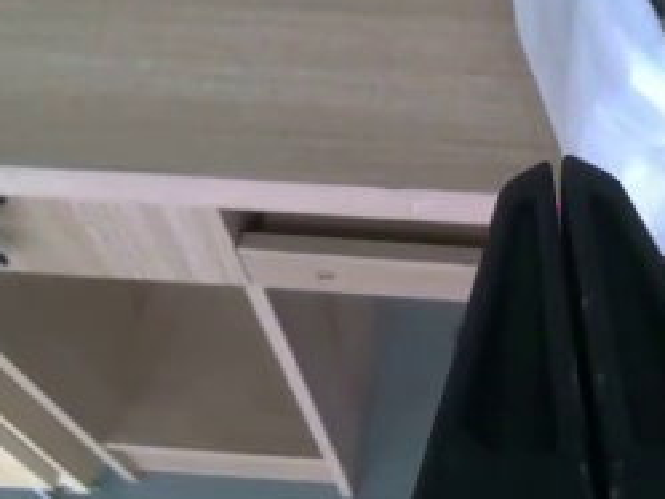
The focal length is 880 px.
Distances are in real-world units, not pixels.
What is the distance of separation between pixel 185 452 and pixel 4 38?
60.4cm

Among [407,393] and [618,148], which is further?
[407,393]

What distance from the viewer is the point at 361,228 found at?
576mm

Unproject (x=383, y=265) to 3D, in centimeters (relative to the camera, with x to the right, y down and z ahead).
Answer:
(3.4, 1.0, 57.0)

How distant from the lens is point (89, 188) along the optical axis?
52.1cm

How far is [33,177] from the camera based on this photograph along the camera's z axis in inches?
20.49

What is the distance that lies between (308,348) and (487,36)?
0.38 m

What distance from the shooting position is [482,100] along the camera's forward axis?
1.648 ft

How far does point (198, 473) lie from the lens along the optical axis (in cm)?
114.6

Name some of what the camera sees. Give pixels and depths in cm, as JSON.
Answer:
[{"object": "bag", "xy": [644, 134], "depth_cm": 36.2}]

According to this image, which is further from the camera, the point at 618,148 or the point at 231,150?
the point at 231,150

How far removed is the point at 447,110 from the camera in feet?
1.64

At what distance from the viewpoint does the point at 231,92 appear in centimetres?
52.6

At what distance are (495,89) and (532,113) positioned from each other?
0.03m

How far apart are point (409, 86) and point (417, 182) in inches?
2.78

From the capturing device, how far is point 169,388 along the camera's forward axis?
108.5 cm

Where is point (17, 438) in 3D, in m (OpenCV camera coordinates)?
(-0.321, 0.196, 0.970)

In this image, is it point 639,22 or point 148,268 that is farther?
point 148,268
